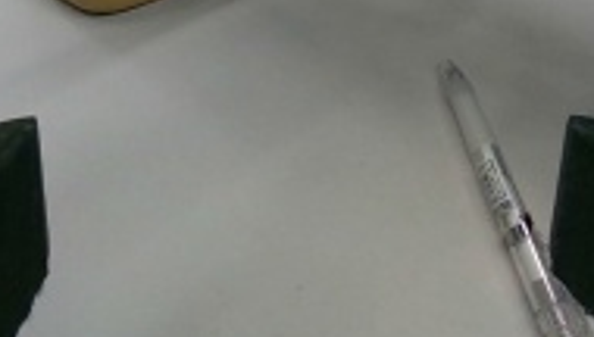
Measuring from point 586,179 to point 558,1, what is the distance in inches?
12.42

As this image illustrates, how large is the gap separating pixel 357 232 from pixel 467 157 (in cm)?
6.5

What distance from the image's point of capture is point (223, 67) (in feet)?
0.94

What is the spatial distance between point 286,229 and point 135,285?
0.06 meters

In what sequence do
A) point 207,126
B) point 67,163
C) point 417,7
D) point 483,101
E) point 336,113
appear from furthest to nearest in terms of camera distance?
point 417,7 > point 483,101 > point 336,113 > point 207,126 > point 67,163

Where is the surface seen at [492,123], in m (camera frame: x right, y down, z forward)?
(0.084, -0.020, 0.301)

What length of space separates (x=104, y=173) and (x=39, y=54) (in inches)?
2.68

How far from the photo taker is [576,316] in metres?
0.24

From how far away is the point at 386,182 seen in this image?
0.27 m

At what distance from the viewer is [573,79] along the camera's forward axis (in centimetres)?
33.3

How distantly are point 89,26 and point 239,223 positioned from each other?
117 millimetres

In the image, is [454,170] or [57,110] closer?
[57,110]

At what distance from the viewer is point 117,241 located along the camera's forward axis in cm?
22.4

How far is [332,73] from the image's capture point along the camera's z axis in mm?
301

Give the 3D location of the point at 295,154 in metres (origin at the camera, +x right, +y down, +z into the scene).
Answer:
(-0.001, -0.006, 0.266)

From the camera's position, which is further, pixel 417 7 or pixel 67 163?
pixel 417 7

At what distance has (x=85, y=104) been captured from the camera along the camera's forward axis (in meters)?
0.26

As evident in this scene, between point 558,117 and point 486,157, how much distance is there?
6.0 cm

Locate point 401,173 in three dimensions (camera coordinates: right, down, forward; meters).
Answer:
(0.040, 0.001, 0.271)

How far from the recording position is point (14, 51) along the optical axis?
26.8cm

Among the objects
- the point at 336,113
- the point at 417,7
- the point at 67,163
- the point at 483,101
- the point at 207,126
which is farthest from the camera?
the point at 417,7

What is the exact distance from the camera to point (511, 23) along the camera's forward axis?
0.35 meters
